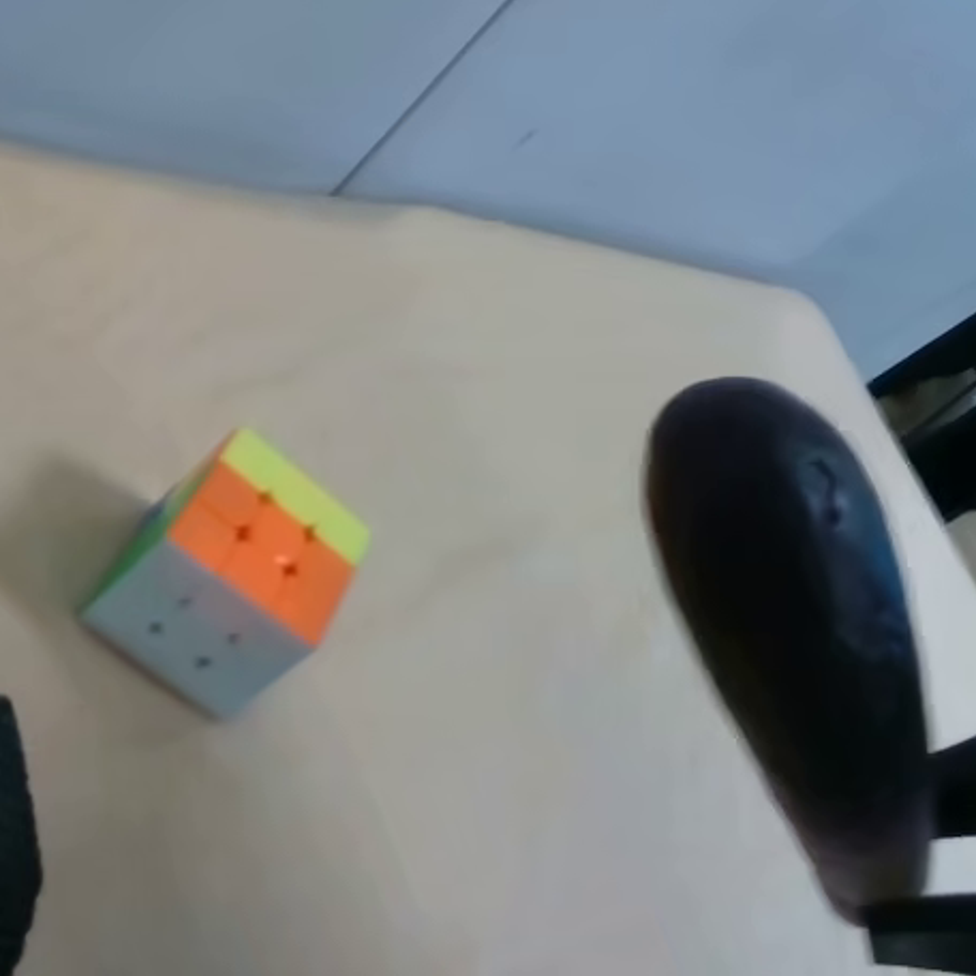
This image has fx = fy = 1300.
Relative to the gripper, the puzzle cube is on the left.
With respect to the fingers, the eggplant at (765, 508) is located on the right.
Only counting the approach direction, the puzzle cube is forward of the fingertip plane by 23.0 centimetres.
